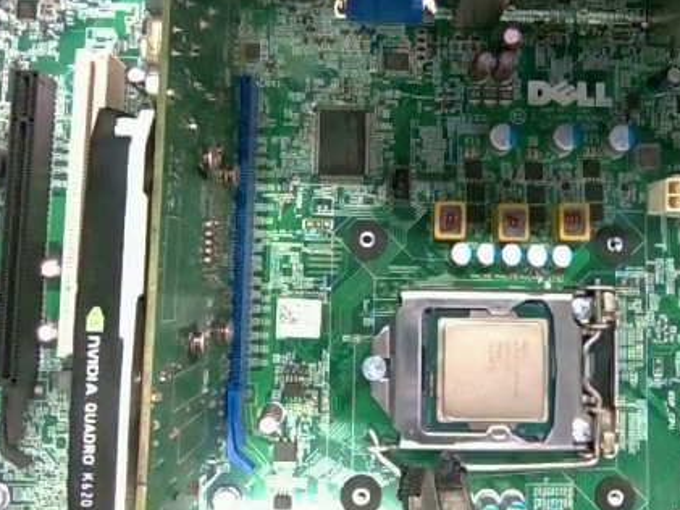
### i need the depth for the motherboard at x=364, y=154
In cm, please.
19.4 cm or so.

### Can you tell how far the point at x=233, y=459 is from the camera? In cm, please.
The camera is 18.0 cm from the point at x=233, y=459.

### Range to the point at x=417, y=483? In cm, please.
14.5 cm, roughly.

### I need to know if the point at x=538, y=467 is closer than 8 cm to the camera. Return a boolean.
False

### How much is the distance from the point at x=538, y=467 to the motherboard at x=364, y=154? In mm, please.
Around 107 mm.

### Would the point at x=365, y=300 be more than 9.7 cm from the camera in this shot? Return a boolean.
True

